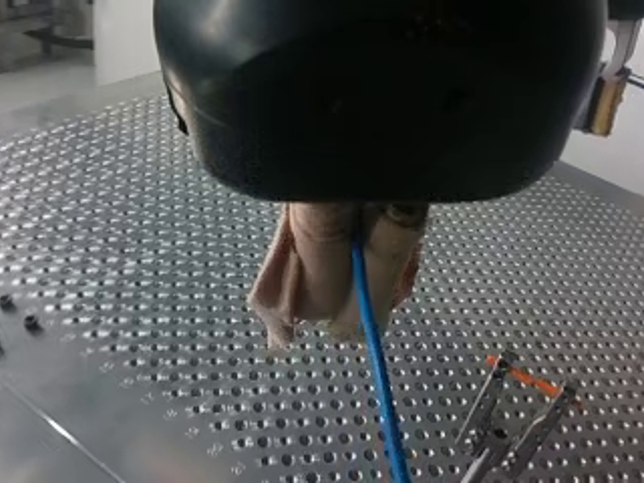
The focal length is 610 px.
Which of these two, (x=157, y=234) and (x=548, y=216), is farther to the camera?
(x=548, y=216)

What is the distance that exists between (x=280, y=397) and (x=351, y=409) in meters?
0.051

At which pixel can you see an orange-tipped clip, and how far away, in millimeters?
(540, 421), 270 millimeters

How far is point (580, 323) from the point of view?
1.886 feet

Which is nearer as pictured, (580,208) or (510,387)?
(510,387)

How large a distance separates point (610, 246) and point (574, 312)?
157mm

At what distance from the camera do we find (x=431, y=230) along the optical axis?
0.654m

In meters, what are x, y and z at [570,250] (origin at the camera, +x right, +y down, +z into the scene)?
(0.271, 0.010, 0.675)

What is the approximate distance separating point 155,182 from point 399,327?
0.946 ft

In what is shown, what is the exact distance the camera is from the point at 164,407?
1.331 feet

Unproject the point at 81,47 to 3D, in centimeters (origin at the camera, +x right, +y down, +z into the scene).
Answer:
(-91.4, -73.8, 234.2)

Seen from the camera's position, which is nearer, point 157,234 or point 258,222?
point 157,234

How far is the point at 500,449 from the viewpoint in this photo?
29.0 cm

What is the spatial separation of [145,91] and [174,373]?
46.4 centimetres

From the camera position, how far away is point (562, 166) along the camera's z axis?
854 millimetres

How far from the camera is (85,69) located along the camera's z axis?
231.7 centimetres

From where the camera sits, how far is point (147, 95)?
0.770m

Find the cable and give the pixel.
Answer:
(375, 371)

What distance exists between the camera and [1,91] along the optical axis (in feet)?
6.771
